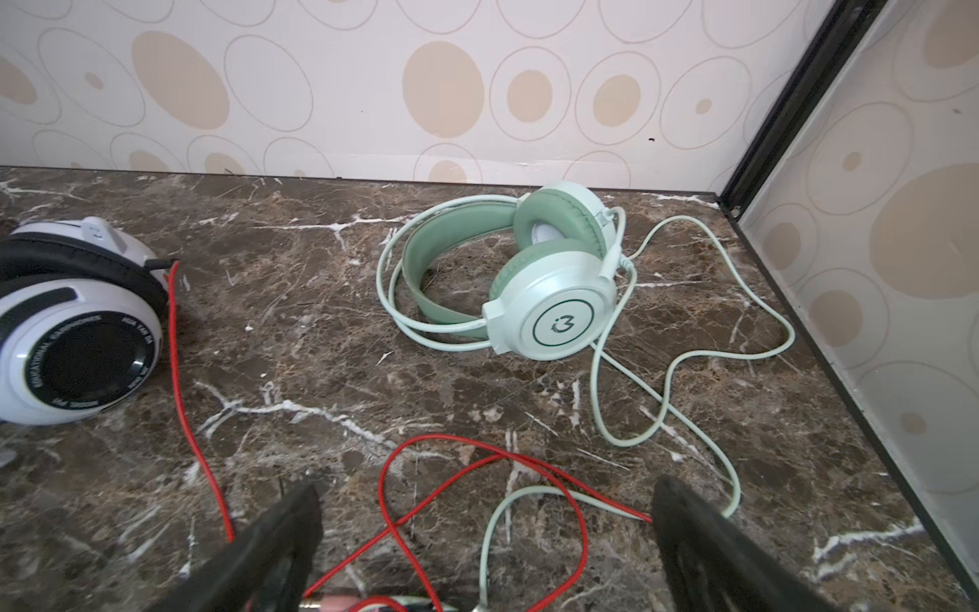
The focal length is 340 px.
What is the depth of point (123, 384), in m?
0.262
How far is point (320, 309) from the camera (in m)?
0.341
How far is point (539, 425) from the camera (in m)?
0.275
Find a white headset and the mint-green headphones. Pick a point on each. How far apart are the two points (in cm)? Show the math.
White headset: at (83, 285), depth ≈ 24.5 cm
Mint-green headphones: at (548, 307), depth ≈ 25.4 cm
Offset across the image ≈ 33.5 cm
Depth offset = 25.4 - 24.5 = 0.9 cm
Distance = sqrt(offset across the image^2 + depth offset^2) = sqrt(33.5^2 + 0.9^2) = 33.5 cm
